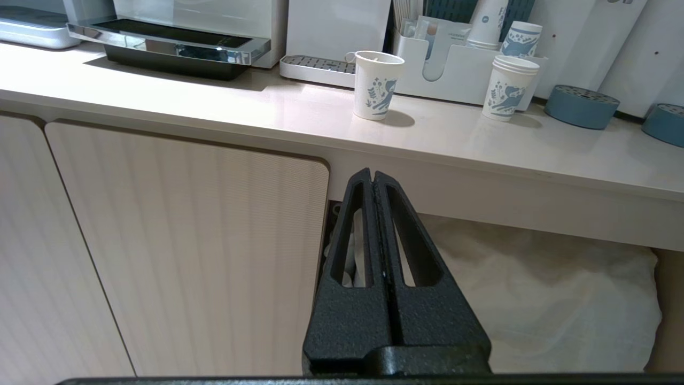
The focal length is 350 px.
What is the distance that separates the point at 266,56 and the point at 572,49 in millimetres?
605

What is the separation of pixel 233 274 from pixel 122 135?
28.4 centimetres

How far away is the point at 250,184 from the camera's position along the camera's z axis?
50.8cm

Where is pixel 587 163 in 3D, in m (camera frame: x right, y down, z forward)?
(0.364, -0.047, 0.521)

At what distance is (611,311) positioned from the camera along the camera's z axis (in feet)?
2.472

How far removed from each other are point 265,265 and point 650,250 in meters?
0.889

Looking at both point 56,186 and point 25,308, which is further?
point 25,308

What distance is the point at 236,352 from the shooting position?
75.3 cm

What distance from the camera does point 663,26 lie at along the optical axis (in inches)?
26.49

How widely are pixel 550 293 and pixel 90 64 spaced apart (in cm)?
98.2

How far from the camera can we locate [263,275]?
0.612 metres

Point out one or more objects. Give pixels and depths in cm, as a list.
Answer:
- cabinet door (187, 256): 59.9 cm

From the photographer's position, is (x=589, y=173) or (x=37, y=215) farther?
(x=37, y=215)

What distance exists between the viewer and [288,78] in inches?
26.09

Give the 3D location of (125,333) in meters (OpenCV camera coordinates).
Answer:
(-0.466, 0.297, 0.741)

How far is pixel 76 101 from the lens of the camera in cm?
45.9

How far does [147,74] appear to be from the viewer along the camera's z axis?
581 millimetres
